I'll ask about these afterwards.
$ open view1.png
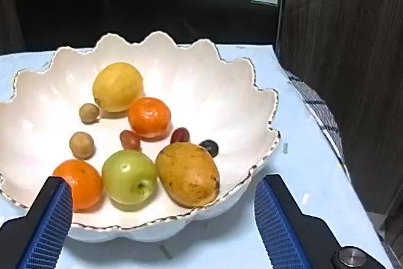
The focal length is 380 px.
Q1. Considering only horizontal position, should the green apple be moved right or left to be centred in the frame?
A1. right

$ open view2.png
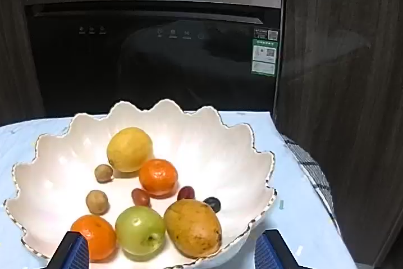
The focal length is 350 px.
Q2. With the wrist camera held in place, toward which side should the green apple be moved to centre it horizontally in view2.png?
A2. right

